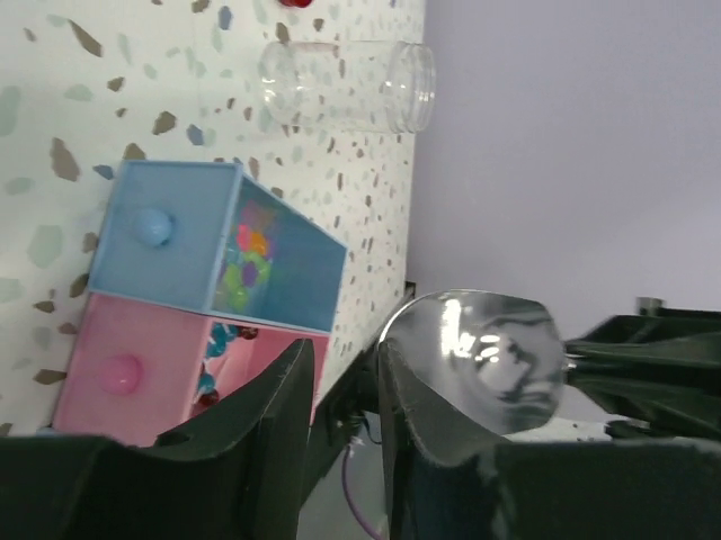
Input: How far does the point at (123, 180) lie from the point of view of this shot? Round it.
Output: About 0.23 m
Input: How far does the point at (557, 371) lie from the point of view of this shot? Round it.
Output: About 0.22 m
Input: How far does the point at (222, 273) lie from the point of view of this shot? Round it.
Output: About 0.31 m
Input: How far does the point at (631, 342) lie from the point of view of this shot? Round it.
Output: About 0.24 m
Input: How far does the point at (659, 99) lie from the point of view of this shot? Round it.
Output: About 0.64 m
Input: How far does the point at (110, 260) lie from the point of view of this shot? Round it.
Output: About 0.23 m
Input: What's the camera's distance to the point at (617, 386)? Round it.
Output: About 0.22 m
Input: Distance between the point at (110, 260) and the point at (557, 371) please
Round it.
Output: About 0.24 m
